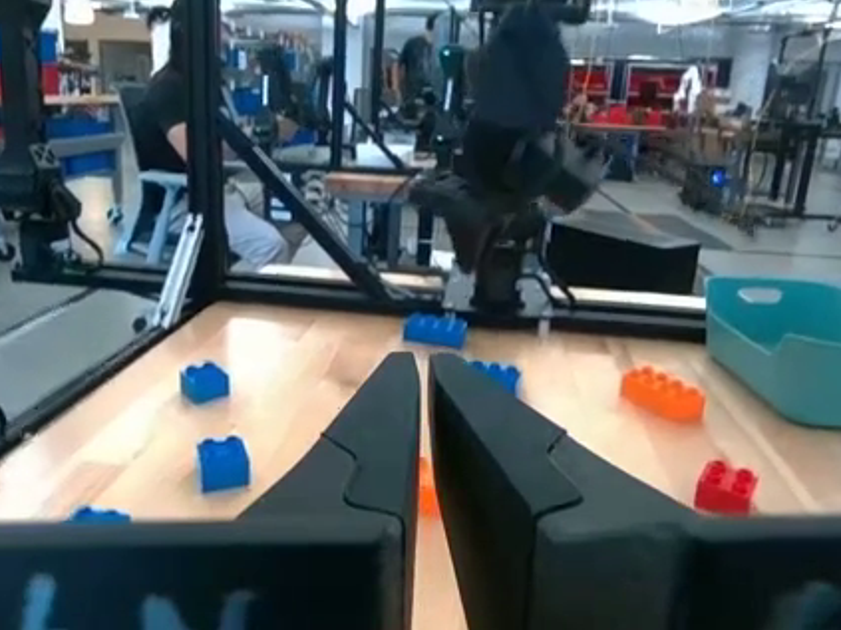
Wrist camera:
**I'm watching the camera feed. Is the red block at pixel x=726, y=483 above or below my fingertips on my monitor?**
below

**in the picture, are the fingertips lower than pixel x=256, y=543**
no

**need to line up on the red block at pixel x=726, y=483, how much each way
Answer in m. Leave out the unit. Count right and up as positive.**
0.228, -0.227

